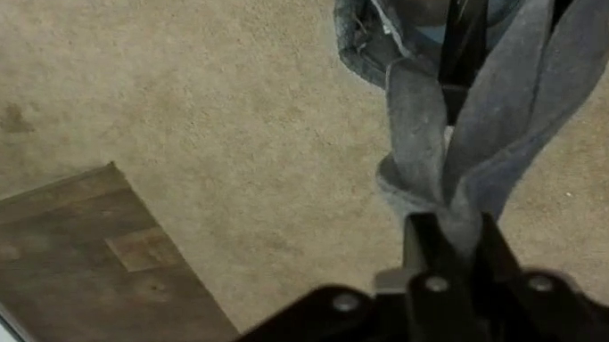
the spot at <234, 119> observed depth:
167 cm
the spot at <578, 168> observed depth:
133 cm
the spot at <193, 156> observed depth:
182 cm
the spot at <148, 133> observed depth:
184 cm
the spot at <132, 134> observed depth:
187 cm
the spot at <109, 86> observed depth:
180 cm
